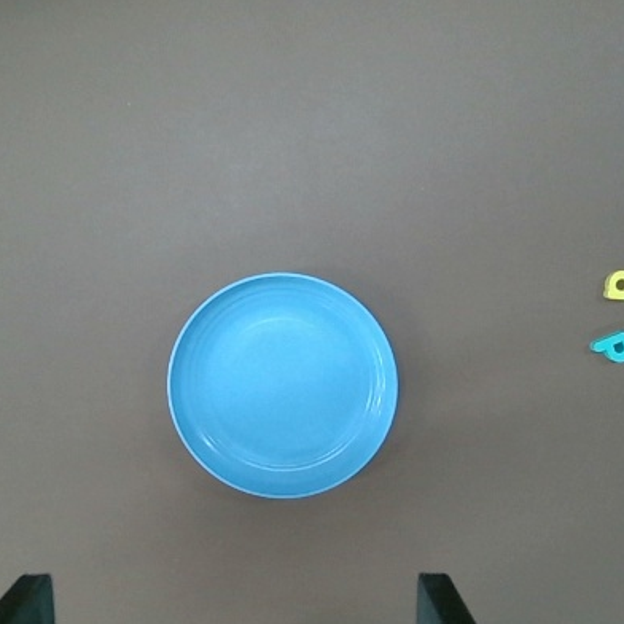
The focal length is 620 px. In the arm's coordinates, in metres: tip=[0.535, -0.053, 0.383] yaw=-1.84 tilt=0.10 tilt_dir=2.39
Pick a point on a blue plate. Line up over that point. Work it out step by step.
Blue plate: pixel (282, 371)
Going straight down, the gripper lands at: (284, 346)
Offset right in the image ≈ -0.002 m
Offset up in the image ≈ -0.022 m
Image right, in the arm's axes = (cos(yaw), sin(yaw)) = (cos(-1.84), sin(-1.84)) = (-0.266, -0.964)
Image up, in the arm's axes = (-sin(yaw), cos(yaw)) = (0.964, -0.266)
Move = offset right * image right + offset up * image up = -0.002 * (-0.266, -0.964) + (-0.022) * (0.964, -0.266) = (-0.021, 0.008) m
New position = tip + move = (0.535, -0.053) + (-0.021, 0.008) = (0.514, -0.045) m
Length of the move = sqrt((-0.021)^2 + 0.008^2) = 0.022 m
Lined up to begin with (within 0.02 m)? 0.022 >= 0.02, so no
